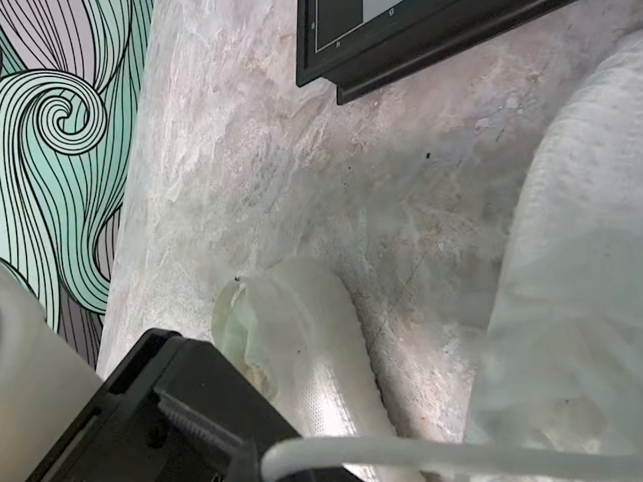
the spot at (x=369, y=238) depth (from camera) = 27.5 cm
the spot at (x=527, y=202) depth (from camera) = 18.2 cm
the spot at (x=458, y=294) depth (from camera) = 22.9 cm
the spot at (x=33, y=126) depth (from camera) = 59.7 cm
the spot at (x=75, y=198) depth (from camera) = 64.1 cm
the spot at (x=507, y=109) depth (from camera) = 22.1 cm
